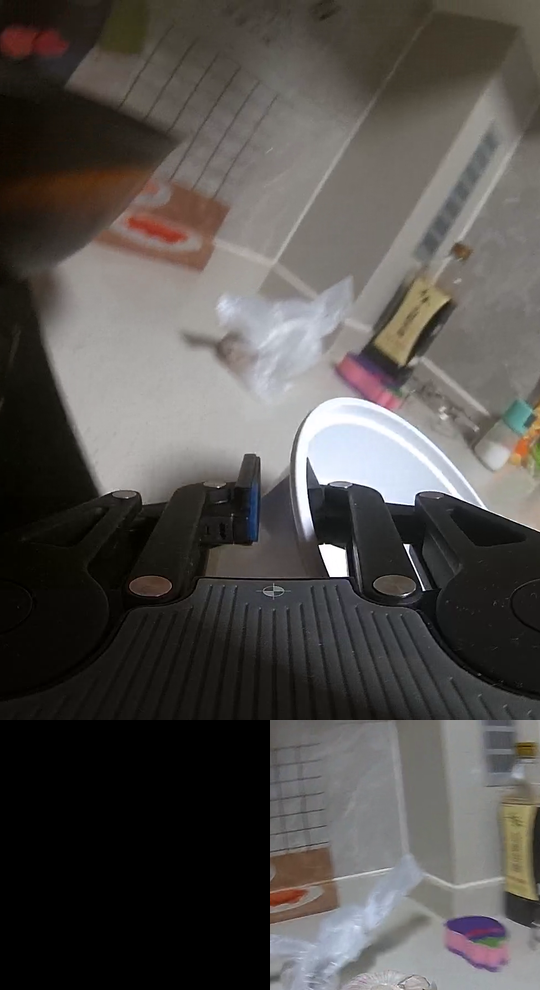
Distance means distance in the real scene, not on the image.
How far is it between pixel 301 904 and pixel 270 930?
0.081 meters

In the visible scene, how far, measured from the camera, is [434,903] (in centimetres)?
64.7

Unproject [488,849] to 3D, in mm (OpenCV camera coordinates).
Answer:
(132, -10, 604)

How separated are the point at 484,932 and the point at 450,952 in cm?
5.7

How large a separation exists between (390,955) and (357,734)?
1.374 ft

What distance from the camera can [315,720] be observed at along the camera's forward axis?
0.668m

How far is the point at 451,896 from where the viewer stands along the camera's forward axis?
1.937 ft

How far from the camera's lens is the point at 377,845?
0.746 metres

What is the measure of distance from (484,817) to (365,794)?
0.242m

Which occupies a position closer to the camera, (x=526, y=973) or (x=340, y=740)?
(x=526, y=973)

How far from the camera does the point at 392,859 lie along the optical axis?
2.496 ft

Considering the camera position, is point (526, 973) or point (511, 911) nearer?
point (526, 973)

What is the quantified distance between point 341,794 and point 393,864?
17.2cm

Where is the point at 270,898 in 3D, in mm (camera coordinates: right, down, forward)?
(-244, 74, 668)

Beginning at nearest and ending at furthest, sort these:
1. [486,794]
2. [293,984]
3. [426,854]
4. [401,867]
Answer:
1. [293,984]
2. [401,867]
3. [486,794]
4. [426,854]

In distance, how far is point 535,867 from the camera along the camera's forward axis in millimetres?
529

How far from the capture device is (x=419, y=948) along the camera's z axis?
0.514 metres

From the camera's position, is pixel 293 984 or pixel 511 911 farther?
pixel 511 911

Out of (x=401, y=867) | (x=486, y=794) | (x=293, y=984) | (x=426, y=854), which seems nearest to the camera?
(x=293, y=984)

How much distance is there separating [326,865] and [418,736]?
0.947ft

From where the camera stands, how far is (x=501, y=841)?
60.8 cm

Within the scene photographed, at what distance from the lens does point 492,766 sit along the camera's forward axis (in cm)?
58.9

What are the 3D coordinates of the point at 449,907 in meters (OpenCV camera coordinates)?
(0.070, 0.081, 0.595)
